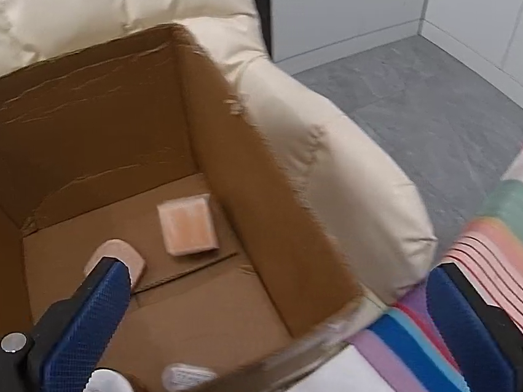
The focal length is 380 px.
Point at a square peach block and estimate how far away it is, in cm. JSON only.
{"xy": [186, 217], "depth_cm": 38.7}
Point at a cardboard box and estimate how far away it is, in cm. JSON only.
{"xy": [56, 160], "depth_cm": 37.0}
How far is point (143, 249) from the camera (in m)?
0.40
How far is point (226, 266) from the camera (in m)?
0.39
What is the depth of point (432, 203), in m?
0.94
